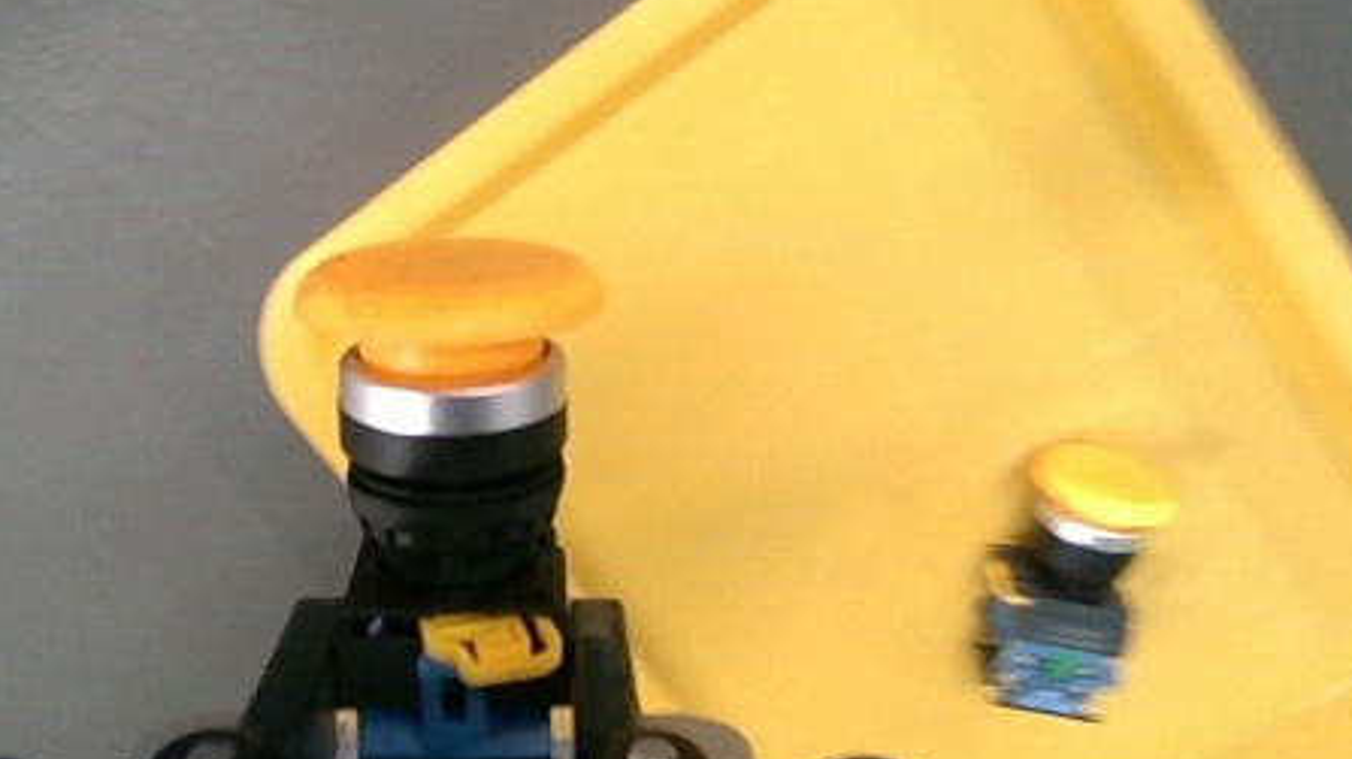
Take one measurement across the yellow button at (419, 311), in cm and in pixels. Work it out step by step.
True size ≈ 3.8 cm
Endpoints: (297, 311), (597, 311)
Size in the image = 597 - 297 = 300 px
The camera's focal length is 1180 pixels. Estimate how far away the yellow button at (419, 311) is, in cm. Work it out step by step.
Depth = focal length * true size / size in the image = 1180 * 3.8 / 300 = 14.9 cm
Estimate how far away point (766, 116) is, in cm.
33.9
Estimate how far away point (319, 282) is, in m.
0.147
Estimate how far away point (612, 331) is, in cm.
36.4
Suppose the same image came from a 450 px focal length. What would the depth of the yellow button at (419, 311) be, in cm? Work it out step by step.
Depth = focal length * true size / size in the image = 450 * 3.8 / 300 = 5.7 cm
